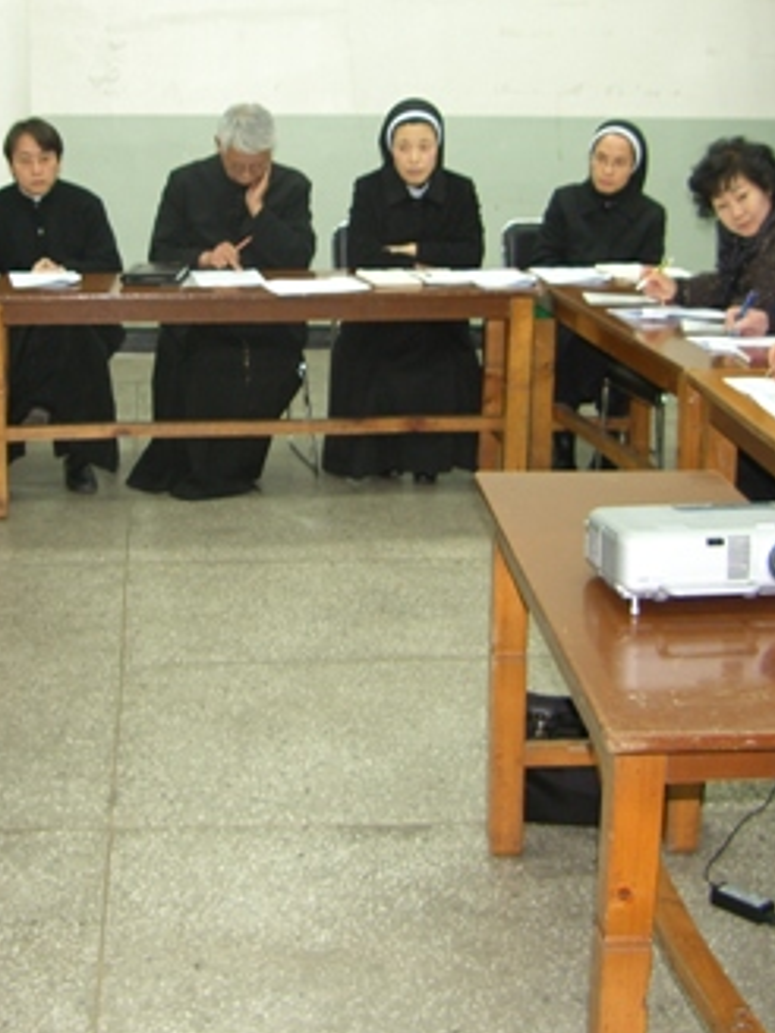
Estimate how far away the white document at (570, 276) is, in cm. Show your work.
Edges: (532, 276), (611, 276)
Actual size ≈ 26.9 cm
Size in the image = 611 − 532 = 79 px
Focal length ≈ 1630 px
Depth = focal length × actual size / size in the image = 1630 × 26.9 / 79 = 555.0 cm
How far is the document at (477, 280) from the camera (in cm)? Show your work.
Edges: (420, 278), (536, 278)
Actual size ≈ 38.1 cm
Size in the image = 536 − 420 = 116 px
Depth = focal length × actual size / size in the image = 1630 × 38.1 / 116 = 535.4 cm
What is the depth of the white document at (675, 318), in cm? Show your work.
Edges: (610, 312), (724, 323)
Actual size ≈ 33.5 cm
Size in the image = √((724 − 610)² + (323 − 312)²) = 115 px
Depth = focal length × actual size / size in the image = 1630 × 33.5 / 115 = 474.8 cm
